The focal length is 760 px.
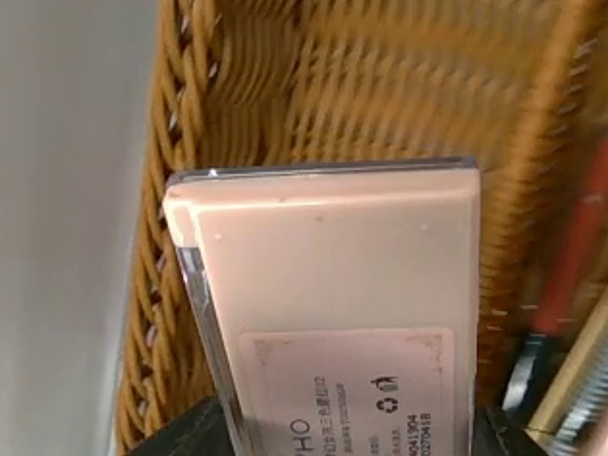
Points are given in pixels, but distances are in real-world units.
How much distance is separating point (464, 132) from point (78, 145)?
160 millimetres

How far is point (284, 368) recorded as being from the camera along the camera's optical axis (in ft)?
0.41

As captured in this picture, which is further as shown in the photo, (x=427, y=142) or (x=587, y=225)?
(x=427, y=142)

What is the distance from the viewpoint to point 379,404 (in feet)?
0.41

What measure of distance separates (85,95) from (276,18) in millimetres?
102

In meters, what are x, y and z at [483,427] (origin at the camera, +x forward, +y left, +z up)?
(0.122, -0.030, -0.033)

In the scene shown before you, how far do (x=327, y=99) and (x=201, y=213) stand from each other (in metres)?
0.16

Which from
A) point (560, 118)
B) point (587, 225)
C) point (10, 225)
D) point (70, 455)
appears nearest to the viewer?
point (560, 118)

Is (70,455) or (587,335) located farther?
(70,455)

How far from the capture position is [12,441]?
0.38 metres

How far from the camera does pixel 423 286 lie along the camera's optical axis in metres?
0.11

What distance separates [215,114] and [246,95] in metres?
0.01

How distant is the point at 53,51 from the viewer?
312 millimetres

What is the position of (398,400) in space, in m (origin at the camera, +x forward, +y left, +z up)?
(0.125, -0.016, -0.029)

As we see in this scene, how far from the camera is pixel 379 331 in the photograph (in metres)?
0.12

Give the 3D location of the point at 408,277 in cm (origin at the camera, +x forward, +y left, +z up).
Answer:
(11.3, -1.6, -0.7)

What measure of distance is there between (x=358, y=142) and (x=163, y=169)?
0.217ft

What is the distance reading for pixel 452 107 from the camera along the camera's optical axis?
243mm

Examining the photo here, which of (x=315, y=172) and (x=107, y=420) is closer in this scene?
(x=315, y=172)

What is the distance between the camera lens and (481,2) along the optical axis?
0.764ft

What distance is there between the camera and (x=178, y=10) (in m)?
0.22

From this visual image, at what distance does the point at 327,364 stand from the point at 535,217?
116 millimetres

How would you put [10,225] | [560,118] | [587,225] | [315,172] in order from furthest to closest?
[10,225], [587,225], [560,118], [315,172]
